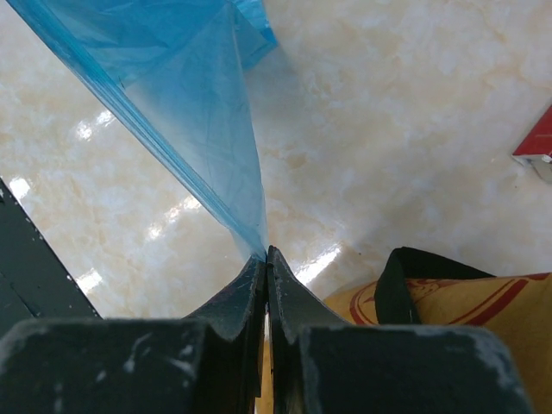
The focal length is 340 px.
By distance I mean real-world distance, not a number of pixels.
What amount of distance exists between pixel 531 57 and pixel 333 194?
0.221 meters

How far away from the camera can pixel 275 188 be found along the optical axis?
0.344m

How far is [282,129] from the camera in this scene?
337 mm

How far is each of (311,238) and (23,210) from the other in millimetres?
319

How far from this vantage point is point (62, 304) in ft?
1.231

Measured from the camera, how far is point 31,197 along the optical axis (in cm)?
36.9

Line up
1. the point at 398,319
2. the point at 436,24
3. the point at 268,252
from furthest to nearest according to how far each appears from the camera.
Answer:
1. the point at 436,24
2. the point at 398,319
3. the point at 268,252

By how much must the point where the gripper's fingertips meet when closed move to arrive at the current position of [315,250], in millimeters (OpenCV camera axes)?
(44, 21, 197)

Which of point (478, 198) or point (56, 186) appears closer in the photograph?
point (478, 198)

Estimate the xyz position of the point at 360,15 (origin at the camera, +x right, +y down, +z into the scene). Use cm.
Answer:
(8.1, -18.6, 31.9)

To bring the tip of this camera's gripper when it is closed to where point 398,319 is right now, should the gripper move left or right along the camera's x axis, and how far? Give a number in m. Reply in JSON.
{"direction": "right", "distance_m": 0.074}

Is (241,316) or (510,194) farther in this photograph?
(510,194)

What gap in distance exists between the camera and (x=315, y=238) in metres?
0.345

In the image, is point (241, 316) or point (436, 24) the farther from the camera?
point (436, 24)

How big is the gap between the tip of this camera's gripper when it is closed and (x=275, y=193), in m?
0.199

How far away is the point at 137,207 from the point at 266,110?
169 mm

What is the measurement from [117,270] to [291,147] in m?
0.231

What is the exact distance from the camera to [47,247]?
1.219 feet

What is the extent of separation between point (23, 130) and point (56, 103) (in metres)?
0.049

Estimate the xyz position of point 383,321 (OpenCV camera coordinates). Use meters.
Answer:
(0.068, 0.070, 0.212)

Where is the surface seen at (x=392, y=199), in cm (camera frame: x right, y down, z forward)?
(11.5, -1.0, 33.4)

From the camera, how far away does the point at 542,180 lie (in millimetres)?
319

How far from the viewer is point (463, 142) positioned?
0.323 metres

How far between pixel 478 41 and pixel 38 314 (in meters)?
0.538

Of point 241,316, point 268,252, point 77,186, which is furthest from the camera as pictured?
point 77,186

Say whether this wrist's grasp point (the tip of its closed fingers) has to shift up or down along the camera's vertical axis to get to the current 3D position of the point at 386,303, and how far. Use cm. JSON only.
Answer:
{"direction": "down", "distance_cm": 4.1}

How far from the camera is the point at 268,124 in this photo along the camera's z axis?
1.108 ft
